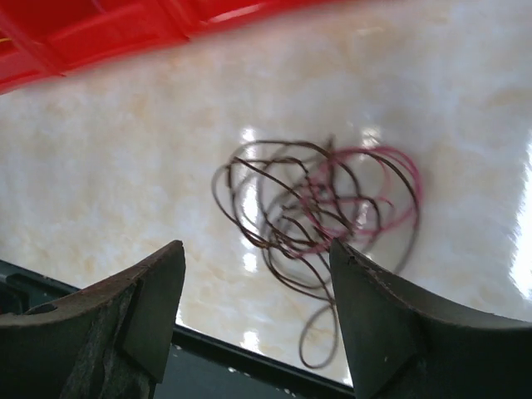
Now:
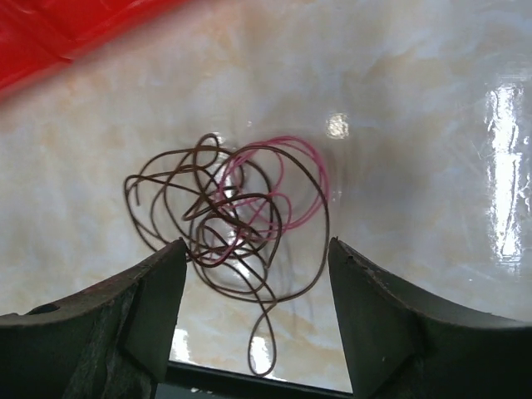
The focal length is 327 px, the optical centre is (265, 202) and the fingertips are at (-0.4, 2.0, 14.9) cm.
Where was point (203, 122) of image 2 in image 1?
[304, 119]
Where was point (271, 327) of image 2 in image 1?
[336, 325]
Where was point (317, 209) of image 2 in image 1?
[404, 219]
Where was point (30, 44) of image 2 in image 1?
[160, 19]
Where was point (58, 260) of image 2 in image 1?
[122, 224]
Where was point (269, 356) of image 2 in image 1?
[325, 351]
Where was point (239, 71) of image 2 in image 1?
[352, 77]
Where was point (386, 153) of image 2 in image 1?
[487, 180]
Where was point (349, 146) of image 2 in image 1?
[450, 167]
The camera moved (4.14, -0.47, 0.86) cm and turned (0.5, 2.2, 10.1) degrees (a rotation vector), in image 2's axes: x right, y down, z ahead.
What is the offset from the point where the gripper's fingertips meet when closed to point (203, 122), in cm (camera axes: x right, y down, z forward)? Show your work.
Match in image 1: (304, 119)
Lens distortion: small
Corrected for the turn = (304, 119) rotated by (-0.5, -2.2, -10.1) degrees = (277, 118)
Shift in x = 277 - 203 = 74 px
Pixels from centre = 277 - 265 = 12 px
Depth = (focal length * move right - pixels from centre * move ahead) / shift = (327 * 4.14 - 12 * 0.86) / 74 = (1353.78 - 10.32) / 74 = 1343.46 / 74 = 18.2 cm
Right of the camera = (x - centre x) * depth / focal length = (203 - 265) * 18.2 / 327 = -3.5 cm
Down from the camera = (y - centre y) * depth / focal length = (122 - 202) * 18.2 / 327 = -4.5 cm
Offset = (right, down, depth) - fingertips = (-3.5, -4.5, 18.2) - (-0.4, 2.0, 14.9) = (-3.1, -6.5, 3.3) cm
Between the fingers? no
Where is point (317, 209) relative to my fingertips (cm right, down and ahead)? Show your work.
Match in image 1: (404, 219)
Lens distortion: small
Corrected for the turn = (404, 219) rotated by (-0.5, -2.2, -10.1) degrees = (391, 198)
Shift in x = 391 - 317 = 74 px
Pixels from centre = 391 - 265 = 126 px
Depth = (focal length * move right - pixels from centre * move ahead) / shift = (327 * 4.14 - 126 * 0.86) / 74 = (1353.78 - 108.36) / 74 = 1245.42 / 74 = 16.8 cm
Right of the camera = (x - centre x) * depth / focal length = (317 - 265) * 16.8 / 327 = 2.7 cm
Down from the camera = (y - centre y) * depth / focal length = (209 - 202) * 16.8 / 327 = 0.4 cm
Offset = (right, down, depth) - fingertips = (2.7, 0.4, 16.8) - (-0.4, 2.0, 14.9) = (3.1, -1.6, 1.9) cm
Between the fingers? no
